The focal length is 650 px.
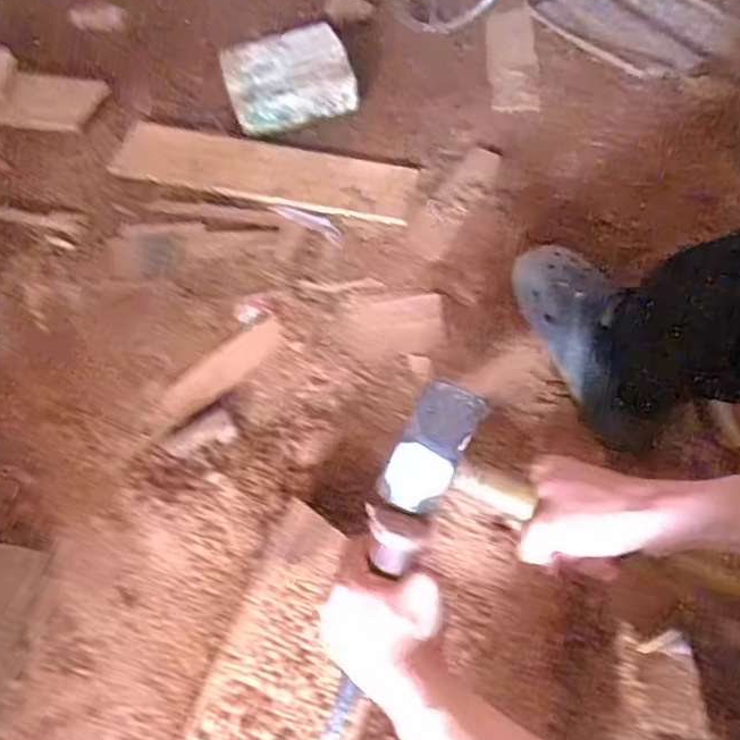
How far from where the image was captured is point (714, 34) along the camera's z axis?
1.080 metres

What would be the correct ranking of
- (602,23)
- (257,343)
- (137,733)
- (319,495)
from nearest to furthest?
(137,733) < (319,495) < (257,343) < (602,23)

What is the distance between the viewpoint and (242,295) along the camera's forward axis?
2.575ft

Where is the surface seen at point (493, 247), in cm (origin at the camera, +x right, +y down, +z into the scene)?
(15.9, -15.7, 83.3)

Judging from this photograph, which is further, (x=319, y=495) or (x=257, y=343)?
(x=257, y=343)

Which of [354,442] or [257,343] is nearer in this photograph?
[354,442]

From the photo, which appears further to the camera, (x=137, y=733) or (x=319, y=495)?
(x=319, y=495)

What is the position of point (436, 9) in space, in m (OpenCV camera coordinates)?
(0.115, -0.622, 1.118)

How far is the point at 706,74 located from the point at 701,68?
0.015m

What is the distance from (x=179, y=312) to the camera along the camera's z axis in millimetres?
775

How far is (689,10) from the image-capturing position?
3.581ft

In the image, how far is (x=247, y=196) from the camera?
86.7 cm

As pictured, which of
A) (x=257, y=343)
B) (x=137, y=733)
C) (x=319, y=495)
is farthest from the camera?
(x=257, y=343)

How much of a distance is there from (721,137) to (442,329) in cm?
53.7

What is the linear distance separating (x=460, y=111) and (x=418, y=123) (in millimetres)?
64

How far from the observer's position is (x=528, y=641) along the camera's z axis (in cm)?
56.7

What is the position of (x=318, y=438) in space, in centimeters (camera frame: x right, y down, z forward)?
(-5.4, 7.2, 67.4)

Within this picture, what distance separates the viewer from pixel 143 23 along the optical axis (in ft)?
3.776

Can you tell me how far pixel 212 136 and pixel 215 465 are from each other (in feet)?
1.709

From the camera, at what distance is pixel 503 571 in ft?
1.942

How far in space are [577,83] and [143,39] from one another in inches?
29.82

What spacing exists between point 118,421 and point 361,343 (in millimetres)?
282

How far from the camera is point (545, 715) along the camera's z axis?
0.542 meters
